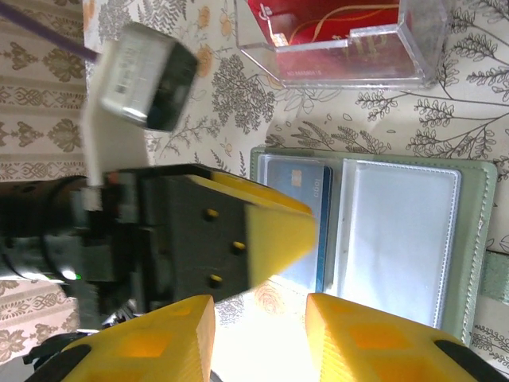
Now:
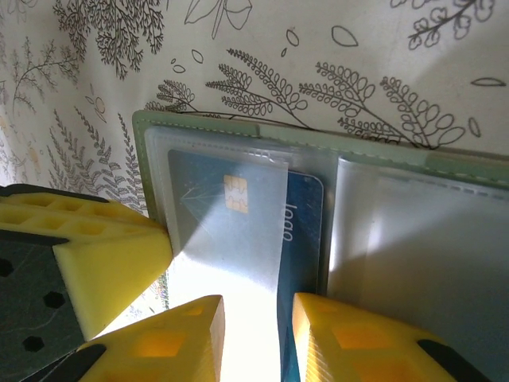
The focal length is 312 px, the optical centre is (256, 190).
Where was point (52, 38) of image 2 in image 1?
[206, 115]
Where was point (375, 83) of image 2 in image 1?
[358, 133]
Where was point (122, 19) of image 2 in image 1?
[252, 108]
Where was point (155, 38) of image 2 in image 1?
[268, 116]
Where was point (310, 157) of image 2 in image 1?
[334, 161]
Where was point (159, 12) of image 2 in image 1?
[272, 105]
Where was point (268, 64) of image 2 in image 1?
[319, 126]
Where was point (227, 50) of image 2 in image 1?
[302, 121]
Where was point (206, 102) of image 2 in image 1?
[290, 143]
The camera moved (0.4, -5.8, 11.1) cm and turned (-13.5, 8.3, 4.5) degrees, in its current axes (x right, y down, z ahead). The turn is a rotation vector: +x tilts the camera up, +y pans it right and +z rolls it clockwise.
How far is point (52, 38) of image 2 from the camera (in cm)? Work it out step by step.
Same point in image 1: (206, 115)
Lens distortion: small
Corrected for the turn = (206, 115) rotated by (13.5, -8.3, -4.5) degrees = (141, 33)
Disparity in x = 141 − 52 = 89 px
Pixels from centre = 141 − 256 = -115 px
Depth = (focal length × move right − pixels from centre × move ahead) / disparity = (312 × 0.4 − (-115) × 11.1) / 89 = (124.8 − (-1276.5)) / 89 = 1401.3 / 89 = 15.7 cm
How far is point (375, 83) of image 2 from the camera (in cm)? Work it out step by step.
Same point in image 1: (358, 133)
Lens distortion: small
Corrected for the turn = (358, 133) rotated by (13.5, -8.3, -4.5) degrees = (308, 49)
Disparity in x = 308 − 375 = -67 px
Pixels from centre = 308 − 256 = 52 px
Depth = (focal length × move right − pixels from centre × move ahead) / disparity = (312 × 0.4 − 52 × 11.1) / (-67) = (124.8 − 577.2) / (-67) = -452.4 / (-67) = 6.8 cm
